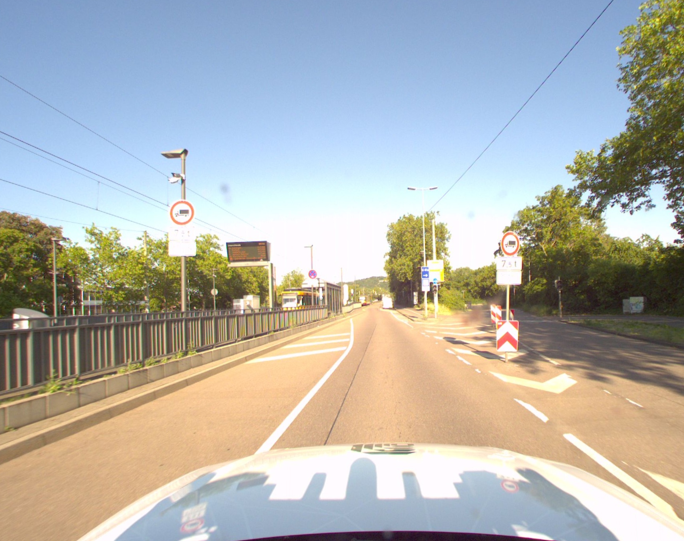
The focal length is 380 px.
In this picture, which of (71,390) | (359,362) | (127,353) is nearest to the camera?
(71,390)

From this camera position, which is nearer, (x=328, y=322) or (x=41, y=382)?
(x=41, y=382)

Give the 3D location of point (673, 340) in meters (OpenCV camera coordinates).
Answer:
(11.06, 2.28, 11.69)

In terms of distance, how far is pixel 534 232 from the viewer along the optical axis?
4007 cm

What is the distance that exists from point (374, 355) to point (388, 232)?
213 feet

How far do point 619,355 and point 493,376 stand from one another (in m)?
5.16

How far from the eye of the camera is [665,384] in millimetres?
6374

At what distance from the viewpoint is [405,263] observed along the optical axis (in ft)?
196

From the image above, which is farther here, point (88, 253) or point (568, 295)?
point (88, 253)

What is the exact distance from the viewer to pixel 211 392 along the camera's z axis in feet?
23.6

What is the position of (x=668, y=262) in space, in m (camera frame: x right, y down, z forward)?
(21.70, -0.53, 23.62)

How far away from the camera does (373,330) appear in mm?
22992

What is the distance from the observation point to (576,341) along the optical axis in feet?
46.2

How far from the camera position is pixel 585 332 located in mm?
17502

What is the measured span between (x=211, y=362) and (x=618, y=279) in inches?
1415

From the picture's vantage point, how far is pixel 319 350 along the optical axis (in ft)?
44.2

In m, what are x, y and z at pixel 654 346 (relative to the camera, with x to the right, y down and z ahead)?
(10.61, 2.51, 11.93)

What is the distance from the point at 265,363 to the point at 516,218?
38617 millimetres

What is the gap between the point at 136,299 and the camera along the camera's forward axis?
2333 inches

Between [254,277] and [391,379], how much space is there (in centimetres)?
7612

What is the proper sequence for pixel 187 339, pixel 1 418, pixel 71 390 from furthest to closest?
pixel 187 339 → pixel 71 390 → pixel 1 418

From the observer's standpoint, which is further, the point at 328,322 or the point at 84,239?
the point at 84,239

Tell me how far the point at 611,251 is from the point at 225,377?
45.9m
